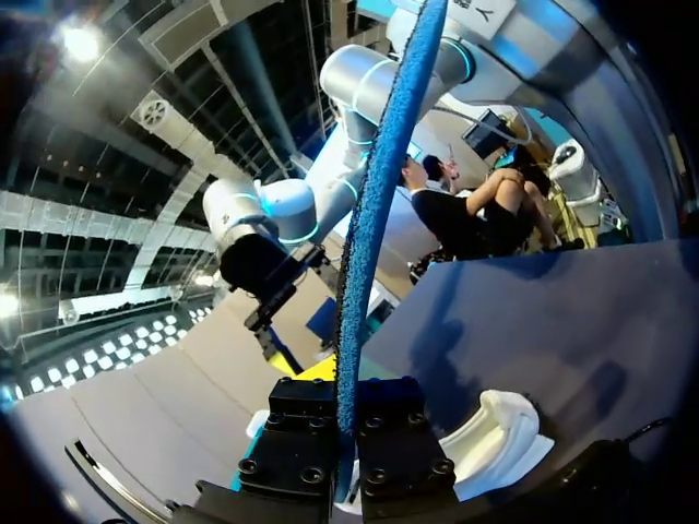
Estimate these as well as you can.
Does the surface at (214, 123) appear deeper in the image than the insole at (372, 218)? yes
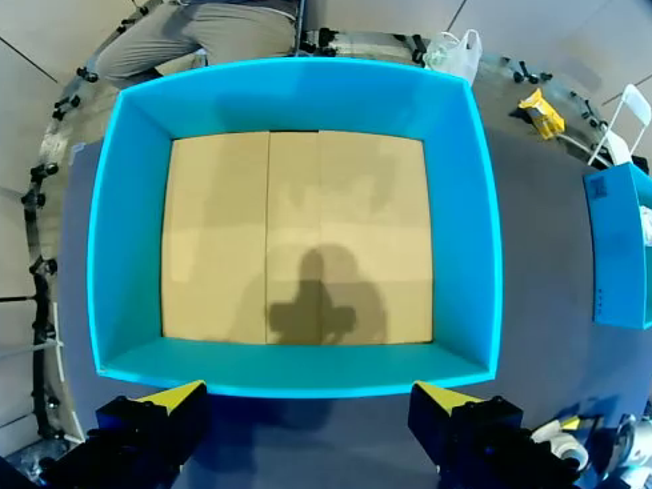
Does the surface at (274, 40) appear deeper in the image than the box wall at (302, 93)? yes
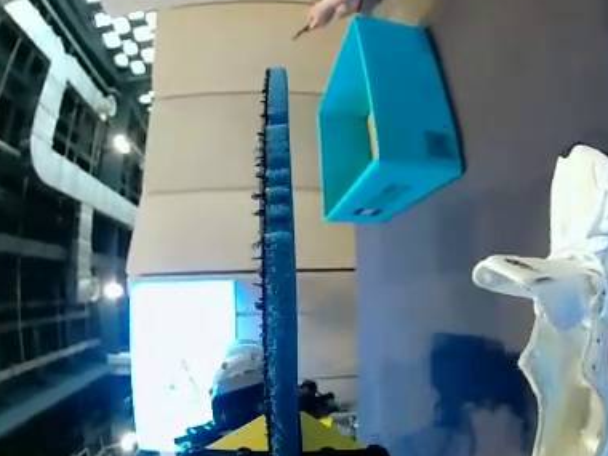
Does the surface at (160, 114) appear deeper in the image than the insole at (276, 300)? yes
